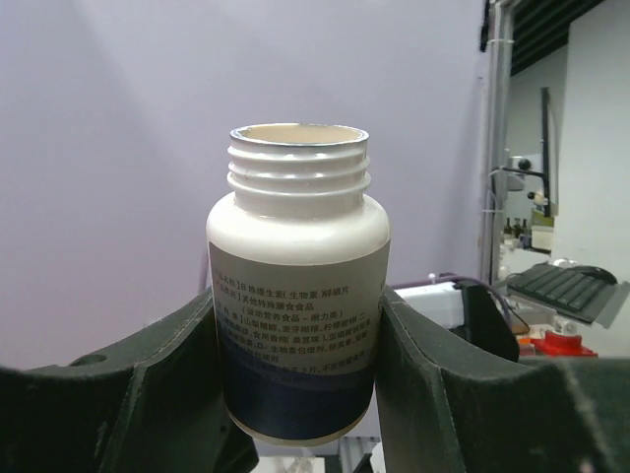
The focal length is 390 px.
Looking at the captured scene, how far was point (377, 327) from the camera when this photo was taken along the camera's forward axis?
11.5cm

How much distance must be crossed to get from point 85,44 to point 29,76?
10.3 centimetres

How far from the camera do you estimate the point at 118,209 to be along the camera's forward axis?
2.105 feet

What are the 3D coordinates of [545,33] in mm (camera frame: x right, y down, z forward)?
(1895, -1727, 3166)

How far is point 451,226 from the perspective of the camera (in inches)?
25.22

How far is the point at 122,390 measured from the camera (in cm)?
6.3

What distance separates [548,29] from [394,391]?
401.1 centimetres

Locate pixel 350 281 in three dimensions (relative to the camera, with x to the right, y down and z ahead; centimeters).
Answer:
(0.8, 0.9, 9.0)

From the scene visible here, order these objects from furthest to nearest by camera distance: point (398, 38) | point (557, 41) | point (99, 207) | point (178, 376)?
1. point (557, 41)
2. point (99, 207)
3. point (398, 38)
4. point (178, 376)

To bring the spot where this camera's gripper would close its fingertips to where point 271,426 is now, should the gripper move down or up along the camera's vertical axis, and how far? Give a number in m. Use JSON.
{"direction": "down", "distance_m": 0.031}

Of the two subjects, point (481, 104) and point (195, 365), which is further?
point (481, 104)

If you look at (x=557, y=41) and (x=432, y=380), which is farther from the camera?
(x=557, y=41)

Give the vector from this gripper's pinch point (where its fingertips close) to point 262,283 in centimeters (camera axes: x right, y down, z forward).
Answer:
(-0.6, -0.9, -6.2)

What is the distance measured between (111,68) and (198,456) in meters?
0.65

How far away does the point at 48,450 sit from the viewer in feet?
0.17

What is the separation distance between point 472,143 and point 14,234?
0.78m

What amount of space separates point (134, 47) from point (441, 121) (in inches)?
19.17

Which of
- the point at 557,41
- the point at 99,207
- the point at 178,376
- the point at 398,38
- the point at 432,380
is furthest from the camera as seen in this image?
the point at 557,41

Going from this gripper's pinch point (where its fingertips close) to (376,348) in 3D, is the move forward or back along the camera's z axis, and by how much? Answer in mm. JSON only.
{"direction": "back", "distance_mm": 35}

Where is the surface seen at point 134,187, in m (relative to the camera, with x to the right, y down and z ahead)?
(-0.302, -0.088, 0.633)

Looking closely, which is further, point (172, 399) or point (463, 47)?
point (463, 47)

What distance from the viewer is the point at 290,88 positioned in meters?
0.60

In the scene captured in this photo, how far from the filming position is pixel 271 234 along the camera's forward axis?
8.6cm

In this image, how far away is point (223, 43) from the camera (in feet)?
1.90

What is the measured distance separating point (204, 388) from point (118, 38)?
64.4 centimetres

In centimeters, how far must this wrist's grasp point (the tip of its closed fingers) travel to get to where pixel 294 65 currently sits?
52.6

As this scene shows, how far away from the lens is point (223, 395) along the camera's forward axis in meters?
0.12
